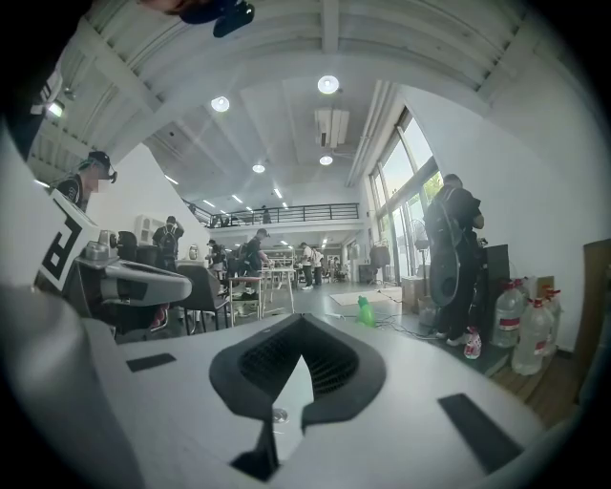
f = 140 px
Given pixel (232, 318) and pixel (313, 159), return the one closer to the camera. pixel (232, 318)
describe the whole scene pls The gripper is in the foreground, pale with a dark ribbed part in the middle, and the view opens onto a spacious hall with round ceiling lights. People in dark clothes are spread around chairs and tables on the left and toward the back, and another stands by the tall windows on the right. Clear jugs with red labels sit near the right wall, and there's a bright green bottle near the center.
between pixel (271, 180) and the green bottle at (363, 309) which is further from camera pixel (271, 180)
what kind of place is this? It's a large, bright indoor hall with a high white ceiling, tall windows and a railed upper level.
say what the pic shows A fisheye view from a gripper camera of a big indoor workspace, with several people in dark clothes, chairs and tables, and some clear plastic jugs on the right.
